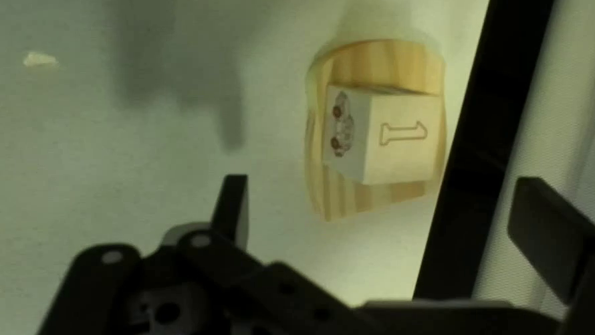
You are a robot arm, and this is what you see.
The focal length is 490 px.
Tell which is farther away: point [299, 134] or the numbered wooden block located at [386, 132]. -> Between point [299, 134] and the numbered wooden block located at [386, 132], the object deeper in the scene is point [299, 134].
Tell which is farther away: the striped slab located at [386, 63] or the far-side pipe located at [565, 97]. -> Between the striped slab located at [386, 63] and the far-side pipe located at [565, 97], the object deeper in the scene is the far-side pipe.
Tell which is farther away: point [491, 162] or point [581, 227]. -> Between point [491, 162] and point [581, 227], the object deeper in the scene is point [491, 162].
Tell which is farther away: point [577, 240] or point [464, 233]. -> Between point [577, 240] and point [464, 233], the object deeper in the scene is point [464, 233].
